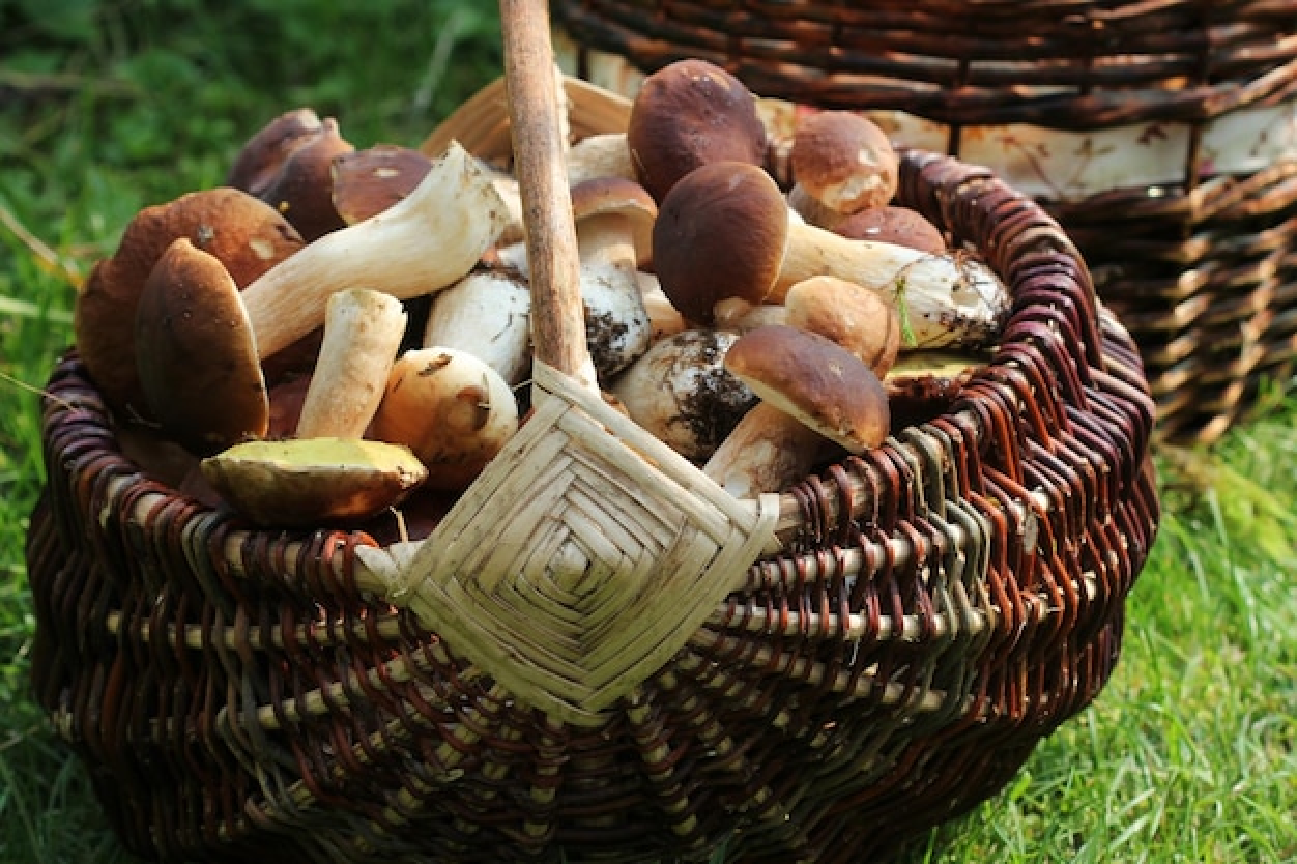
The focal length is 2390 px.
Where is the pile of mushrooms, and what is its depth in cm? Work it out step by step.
Position in the image: (431, 309)
Edges: (83, 351), (987, 268)
Span in pixels = sqrt((987 - 83)^2 + (351 - 268)^2) = 908 px
Actual span ≈ 31.8 cm
Depth = focal length * actual span / span in pixels = 2390 * 31.8 / 908 = 83.7 cm
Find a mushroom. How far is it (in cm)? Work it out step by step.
Position in the image: (782, 253)
Edges: (657, 220), (1005, 311)
Span in pixels = sqrt((1005 - 657)^2 + (311 - 220)^2) = 360 px
Actual span ≈ 12.6 cm
Depth = focal length * actual span / span in pixels = 2390 * 12.6 / 360 = 83.7 cm
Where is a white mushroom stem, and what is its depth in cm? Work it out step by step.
Position in the image: (384, 251)
Edges: (253, 322), (496, 191)
Span in pixels = sqrt((496 - 253)^2 + (322 - 191)^2) = 276 px
Actual span ≈ 9.7 cm
Depth = focal length * actual span / span in pixels = 2390 * 9.7 / 276 = 84.0 cm
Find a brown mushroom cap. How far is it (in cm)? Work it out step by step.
Position in the image: (141, 251)
Edges: (81, 353), (255, 197)
Span in pixels = sqrt((255 - 81)^2 + (353 - 197)^2) = 234 px
Actual span ≈ 8.2 cm
Depth = focal length * actual span / span in pixels = 2390 * 8.2 / 234 = 83.8 cm
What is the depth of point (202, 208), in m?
0.844
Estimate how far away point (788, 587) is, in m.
0.729
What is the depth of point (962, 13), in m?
1.001
